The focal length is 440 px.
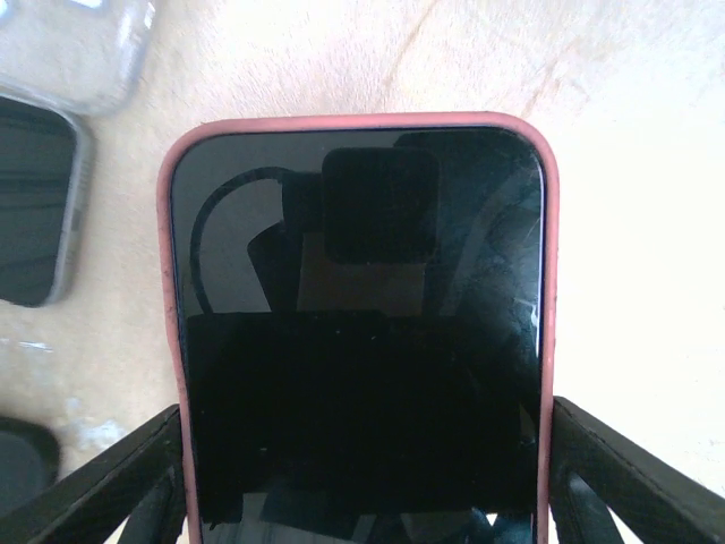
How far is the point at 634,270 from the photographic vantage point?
147 millimetres

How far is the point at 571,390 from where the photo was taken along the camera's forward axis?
15.5 cm

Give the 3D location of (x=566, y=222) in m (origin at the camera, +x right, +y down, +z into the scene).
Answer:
(0.070, -0.015, 0.147)

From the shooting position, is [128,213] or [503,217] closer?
[503,217]

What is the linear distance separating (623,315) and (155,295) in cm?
16.5

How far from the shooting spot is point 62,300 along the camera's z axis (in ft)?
0.534

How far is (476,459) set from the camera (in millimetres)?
84

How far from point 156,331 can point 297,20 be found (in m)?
0.119

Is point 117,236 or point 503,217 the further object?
point 117,236

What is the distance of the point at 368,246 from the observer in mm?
79

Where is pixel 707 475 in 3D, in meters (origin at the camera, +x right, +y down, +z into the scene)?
(0.124, 0.073, 0.156)

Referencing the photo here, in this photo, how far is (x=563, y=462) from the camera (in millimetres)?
81

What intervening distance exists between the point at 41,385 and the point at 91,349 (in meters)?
0.026

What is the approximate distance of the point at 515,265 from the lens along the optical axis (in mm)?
79

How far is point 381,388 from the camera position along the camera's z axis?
0.270 ft

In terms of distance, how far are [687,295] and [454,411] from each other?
0.115 m

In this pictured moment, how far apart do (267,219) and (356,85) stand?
0.279ft

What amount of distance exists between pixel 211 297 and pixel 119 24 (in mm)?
122

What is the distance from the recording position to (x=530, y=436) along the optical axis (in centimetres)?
8.3

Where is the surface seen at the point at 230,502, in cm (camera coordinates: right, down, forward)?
(-2.5, 4.6, 8.6)
